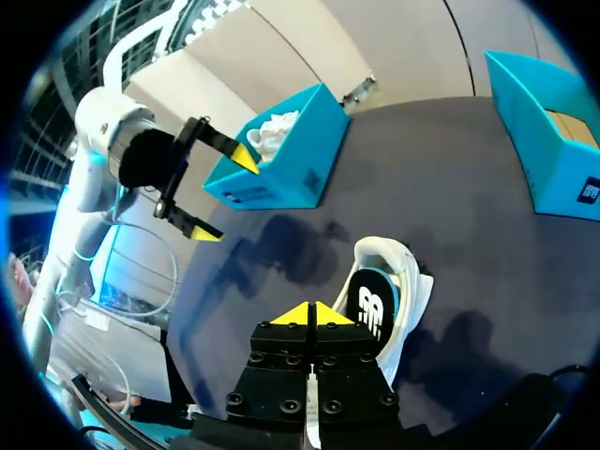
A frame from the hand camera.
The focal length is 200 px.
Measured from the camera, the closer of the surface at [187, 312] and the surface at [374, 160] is the surface at [374, 160].
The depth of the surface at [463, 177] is 24.3 cm.
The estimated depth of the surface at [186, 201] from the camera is 146.6 cm.
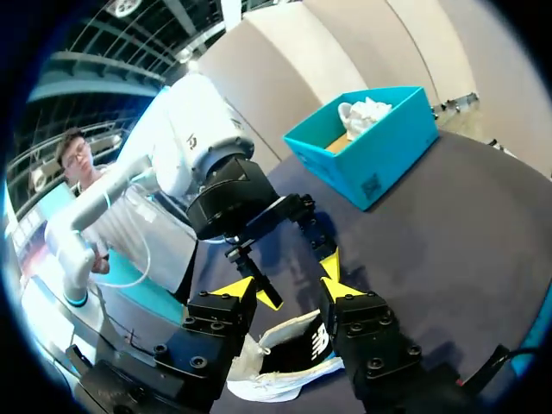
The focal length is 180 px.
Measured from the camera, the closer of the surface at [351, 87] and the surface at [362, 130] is the surface at [362, 130].
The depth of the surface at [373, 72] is 137.1 cm.
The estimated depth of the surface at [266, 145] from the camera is 178.3 cm.
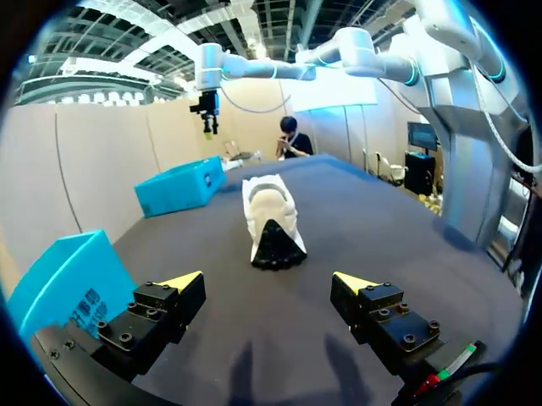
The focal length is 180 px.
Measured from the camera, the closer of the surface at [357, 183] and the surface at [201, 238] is the surface at [201, 238].
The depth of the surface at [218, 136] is 257.4 cm.
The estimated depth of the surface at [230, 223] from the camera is 45.2 cm.
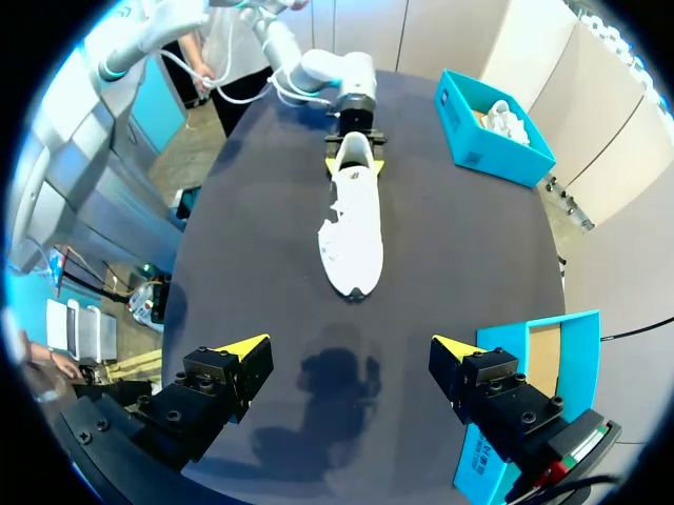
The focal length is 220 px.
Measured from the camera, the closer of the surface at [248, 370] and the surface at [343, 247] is the surface at [248, 370].
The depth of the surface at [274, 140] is 50.5 cm.
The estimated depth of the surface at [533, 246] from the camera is 43.3 cm.
